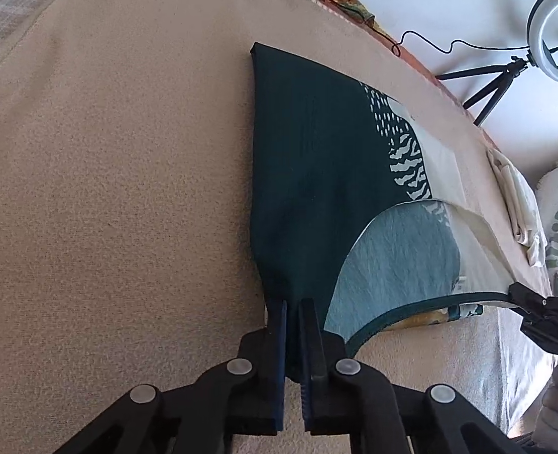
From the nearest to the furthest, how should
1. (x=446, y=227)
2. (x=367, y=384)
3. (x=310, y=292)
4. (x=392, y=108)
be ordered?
1. (x=367, y=384)
2. (x=310, y=292)
3. (x=446, y=227)
4. (x=392, y=108)

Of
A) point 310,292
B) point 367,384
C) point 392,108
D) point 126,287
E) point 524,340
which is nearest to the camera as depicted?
point 367,384

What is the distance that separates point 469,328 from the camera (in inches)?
9.31

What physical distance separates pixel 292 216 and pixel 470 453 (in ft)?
0.413

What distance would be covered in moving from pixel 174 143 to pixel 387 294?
0.454 ft

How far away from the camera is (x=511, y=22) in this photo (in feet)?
1.205

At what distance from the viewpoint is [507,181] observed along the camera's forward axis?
46.2cm

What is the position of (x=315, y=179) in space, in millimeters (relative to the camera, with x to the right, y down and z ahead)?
(20, -26, 167)

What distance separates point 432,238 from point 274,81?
5.82 inches

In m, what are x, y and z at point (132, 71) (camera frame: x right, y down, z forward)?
(-0.086, -0.090, 0.150)

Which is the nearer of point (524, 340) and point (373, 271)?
point (373, 271)

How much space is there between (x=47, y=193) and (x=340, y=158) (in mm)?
160

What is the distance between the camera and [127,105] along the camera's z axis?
5.58 inches

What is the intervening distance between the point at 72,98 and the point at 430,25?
0.578 m

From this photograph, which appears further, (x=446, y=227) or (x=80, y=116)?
(x=446, y=227)

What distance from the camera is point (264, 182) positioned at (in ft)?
0.515

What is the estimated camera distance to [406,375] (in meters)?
0.175

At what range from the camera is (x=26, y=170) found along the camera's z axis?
10.4cm

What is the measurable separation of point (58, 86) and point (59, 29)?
57mm

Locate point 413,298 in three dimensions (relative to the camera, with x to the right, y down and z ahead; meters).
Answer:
(0.077, 0.041, 0.162)

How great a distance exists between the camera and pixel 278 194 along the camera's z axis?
156 millimetres

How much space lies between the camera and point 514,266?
15.48 inches
